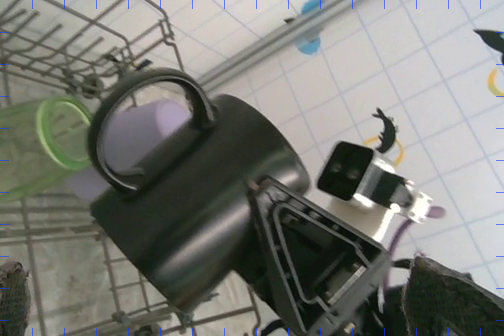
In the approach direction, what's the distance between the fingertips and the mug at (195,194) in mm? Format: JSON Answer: {"value_mm": 89}
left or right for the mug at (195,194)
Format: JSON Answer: {"value": "left"}
